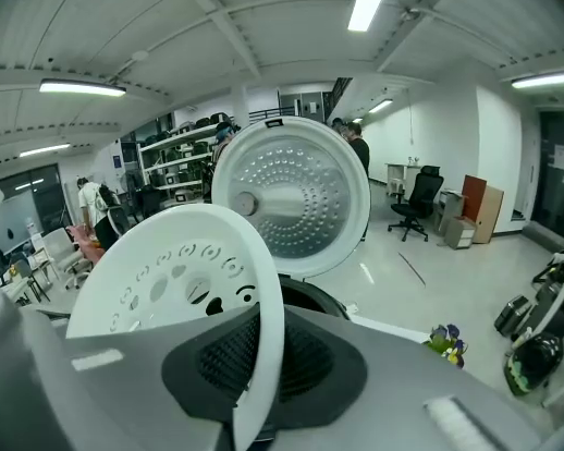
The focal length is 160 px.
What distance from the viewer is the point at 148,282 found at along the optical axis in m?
0.144

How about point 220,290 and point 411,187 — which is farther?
point 411,187

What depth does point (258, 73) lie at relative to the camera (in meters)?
2.038

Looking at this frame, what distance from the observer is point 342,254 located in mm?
245

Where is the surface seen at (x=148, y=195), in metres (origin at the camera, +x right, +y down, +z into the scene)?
(-2.580, -0.585, 2.596)

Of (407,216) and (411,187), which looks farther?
(411,187)

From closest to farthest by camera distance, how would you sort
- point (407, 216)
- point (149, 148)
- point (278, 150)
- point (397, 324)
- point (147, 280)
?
1. point (147, 280)
2. point (278, 150)
3. point (397, 324)
4. point (407, 216)
5. point (149, 148)

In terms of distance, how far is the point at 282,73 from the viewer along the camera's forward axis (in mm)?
2144

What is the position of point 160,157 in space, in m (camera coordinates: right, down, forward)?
(-2.550, -1.450, 2.807)

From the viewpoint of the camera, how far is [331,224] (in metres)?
0.250

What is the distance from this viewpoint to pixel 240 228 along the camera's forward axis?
0.128m

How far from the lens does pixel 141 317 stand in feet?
0.423

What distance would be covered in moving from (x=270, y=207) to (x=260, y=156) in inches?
3.34

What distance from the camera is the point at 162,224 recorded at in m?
0.148

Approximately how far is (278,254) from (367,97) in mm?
5004

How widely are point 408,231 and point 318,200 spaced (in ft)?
9.524

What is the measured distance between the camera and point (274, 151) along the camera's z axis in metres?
0.237

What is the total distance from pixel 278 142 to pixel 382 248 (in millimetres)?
2296

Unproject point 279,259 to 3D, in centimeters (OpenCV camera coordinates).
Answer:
(-0.5, 6.3, 29.8)

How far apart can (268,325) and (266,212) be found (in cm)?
20.9

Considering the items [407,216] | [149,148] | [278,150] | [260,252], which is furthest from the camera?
[149,148]

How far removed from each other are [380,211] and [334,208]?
3.433 meters
